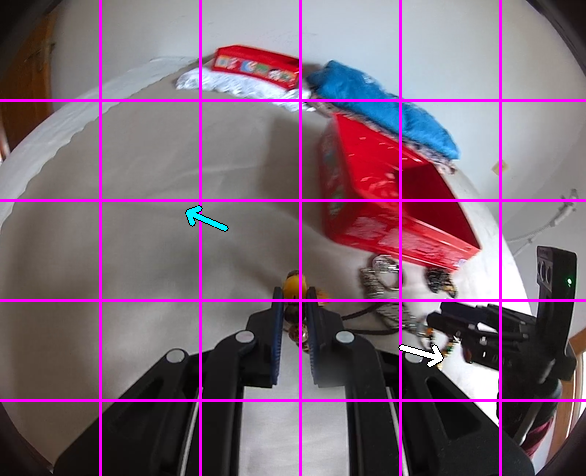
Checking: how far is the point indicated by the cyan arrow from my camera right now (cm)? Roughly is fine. ~20 cm
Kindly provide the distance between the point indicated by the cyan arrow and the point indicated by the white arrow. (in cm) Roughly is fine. ~33 cm
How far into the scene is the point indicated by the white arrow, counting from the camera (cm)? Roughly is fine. ~20 cm
